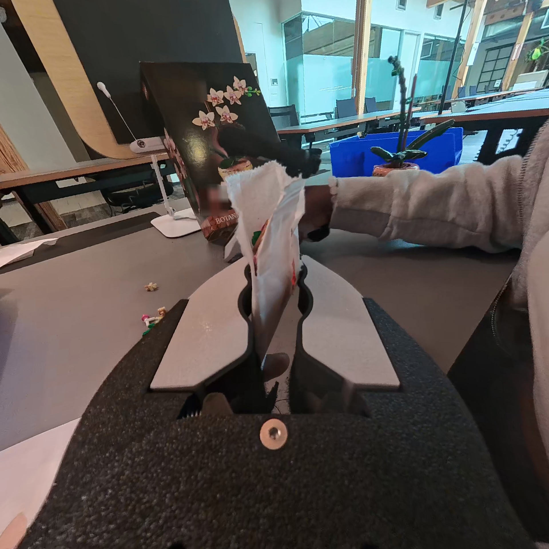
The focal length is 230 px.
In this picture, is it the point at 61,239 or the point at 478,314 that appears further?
the point at 61,239

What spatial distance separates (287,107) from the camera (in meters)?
3.077

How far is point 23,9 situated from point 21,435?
507 millimetres

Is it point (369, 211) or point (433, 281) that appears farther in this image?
point (369, 211)

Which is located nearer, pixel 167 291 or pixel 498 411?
pixel 498 411

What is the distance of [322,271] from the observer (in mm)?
111

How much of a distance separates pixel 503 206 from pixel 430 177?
7.9cm

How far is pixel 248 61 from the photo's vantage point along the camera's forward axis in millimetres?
4470

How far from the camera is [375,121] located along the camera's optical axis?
3071mm

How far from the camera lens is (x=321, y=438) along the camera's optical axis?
49 millimetres

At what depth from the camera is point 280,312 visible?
101mm

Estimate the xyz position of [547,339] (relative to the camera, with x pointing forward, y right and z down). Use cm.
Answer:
(15.3, 18.2, 4.3)

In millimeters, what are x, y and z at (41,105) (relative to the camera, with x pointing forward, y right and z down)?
(4724, -4776, -3474)

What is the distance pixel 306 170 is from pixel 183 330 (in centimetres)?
27.1

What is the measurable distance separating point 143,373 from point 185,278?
271mm

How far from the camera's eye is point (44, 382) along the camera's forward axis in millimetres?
201

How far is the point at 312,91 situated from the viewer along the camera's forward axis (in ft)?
16.400
